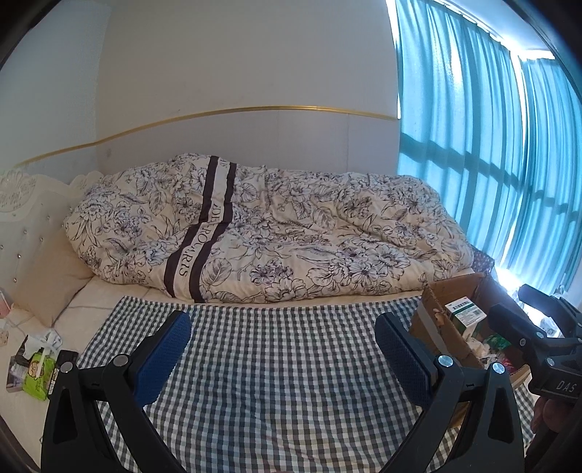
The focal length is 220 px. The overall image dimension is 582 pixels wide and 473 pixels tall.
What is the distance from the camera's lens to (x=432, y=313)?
0.341m

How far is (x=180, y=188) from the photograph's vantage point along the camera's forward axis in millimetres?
782

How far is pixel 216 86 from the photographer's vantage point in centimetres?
98.8

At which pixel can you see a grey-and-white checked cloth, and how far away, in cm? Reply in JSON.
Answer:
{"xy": [276, 349], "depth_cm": 44.8}

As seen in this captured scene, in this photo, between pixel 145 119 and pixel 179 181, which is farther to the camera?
pixel 145 119

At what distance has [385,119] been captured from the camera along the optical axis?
1.046 m

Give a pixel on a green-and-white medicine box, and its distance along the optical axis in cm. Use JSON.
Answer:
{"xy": [466, 313], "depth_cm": 31.6}

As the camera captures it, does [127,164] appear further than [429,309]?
Yes

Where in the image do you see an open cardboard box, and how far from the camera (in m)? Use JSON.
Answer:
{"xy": [440, 328], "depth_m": 0.309}

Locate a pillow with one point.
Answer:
(55, 277)

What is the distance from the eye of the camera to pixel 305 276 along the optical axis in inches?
22.62

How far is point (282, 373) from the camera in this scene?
39.5 centimetres

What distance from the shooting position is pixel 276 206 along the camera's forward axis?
33.85 inches

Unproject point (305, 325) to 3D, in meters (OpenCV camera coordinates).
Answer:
(0.054, 0.180, 0.512)

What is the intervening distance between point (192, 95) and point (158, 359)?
1.413 meters

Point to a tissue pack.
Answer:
(36, 371)

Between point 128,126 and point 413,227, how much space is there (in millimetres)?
1696

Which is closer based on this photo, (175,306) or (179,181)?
(175,306)

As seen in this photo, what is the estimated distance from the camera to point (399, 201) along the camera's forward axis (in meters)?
0.749

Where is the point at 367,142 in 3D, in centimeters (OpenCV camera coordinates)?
(48.9, -62.0, 111.9)

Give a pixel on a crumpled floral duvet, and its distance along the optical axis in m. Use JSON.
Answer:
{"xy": [276, 229], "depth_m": 0.802}

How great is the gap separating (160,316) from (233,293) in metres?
0.219

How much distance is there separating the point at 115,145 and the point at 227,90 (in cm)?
86.3
